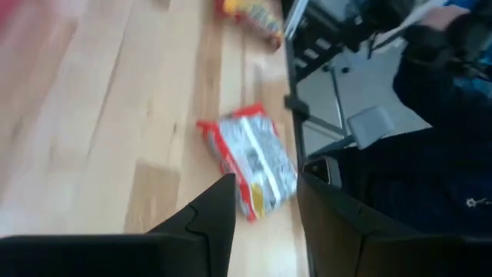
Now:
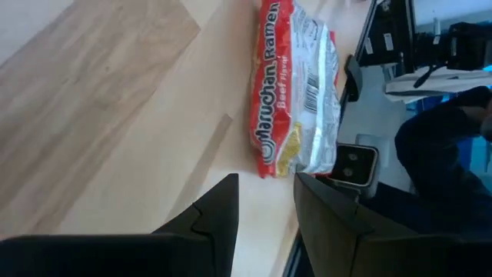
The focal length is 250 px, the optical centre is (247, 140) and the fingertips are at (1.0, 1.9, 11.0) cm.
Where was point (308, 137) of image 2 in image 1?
[266, 184]
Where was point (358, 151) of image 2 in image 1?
[316, 161]
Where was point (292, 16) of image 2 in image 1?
[221, 130]
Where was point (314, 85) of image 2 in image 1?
[254, 154]
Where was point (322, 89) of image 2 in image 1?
[260, 152]
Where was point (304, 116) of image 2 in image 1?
[256, 177]
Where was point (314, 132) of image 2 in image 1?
[268, 180]
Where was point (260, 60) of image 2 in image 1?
[218, 160]
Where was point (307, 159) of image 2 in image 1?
[273, 197]
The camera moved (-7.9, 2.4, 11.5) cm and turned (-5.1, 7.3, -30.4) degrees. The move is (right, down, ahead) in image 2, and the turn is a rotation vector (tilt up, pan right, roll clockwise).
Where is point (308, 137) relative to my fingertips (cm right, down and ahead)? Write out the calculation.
In image 1: (266, 184)
Lens distortion: small
Without the rotation = (266, 184) rotated by (5.1, -7.3, 30.4) degrees = (217, 158)
Shift in x = 217 − 308 = -91 px
Pixels from centre = 217 − 247 = -30 px
Depth = (focal length × move right − pixels from centre × move ahead) ÷ shift = (250 × (-7.9) − (-30) × 11.5) ÷ (-91) = (-1975 − (-345)) ÷ (-91) = -1630 ÷ (-91) = 17.9 cm
Right of the camera = (x − centre x) × depth ÷ focal length = (308 − 247) × 17.9 ÷ 250 = 4.4 cm
Down from the camera = (y − centre y) × depth ÷ focal length = (137 − 140) × 17.9 ÷ 250 = -0.2 cm
From the fingertips = (right, down, depth) − fingertips = (4.4, -0.2, 17.9) − (1.0, 1.9, 11.0) = (3.4, -2.1, 6.9) cm
Between the fingers? no
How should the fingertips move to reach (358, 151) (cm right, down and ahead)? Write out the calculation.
In image 1: (316, 161)
Lens distortion: small
Without the rotation = (316, 161) rotated by (5.1, -7.3, 30.4) degrees = (270, 162)
Shift in x = 270 − 358 = -88 px
Pixels from centre = 270 − 247 = 23 px
Depth = (focal length × move right − pixels from centre × move ahead) ÷ shift = (250 × (-7.9) − 23 × 11.5) ÷ (-88) = (-1975 − 264.5) ÷ (-88) = -2239.5 ÷ (-88) = 25.4 cm
Right of the camera = (x − centre x) × depth ÷ focal length = (358 − 247) × 25.4 ÷ 250 = 11.3 cm
Down from the camera = (y − centre y) × depth ÷ focal length = (151 − 140) × 25.4 ÷ 250 = 1.1 cm
From the fingertips = (right, down, depth) − fingertips = (11.3, 1.1, 25.4) − (1.0, 1.9, 11.0) = (10.3, -0.8, 14.4) cm
Between the fingers? no
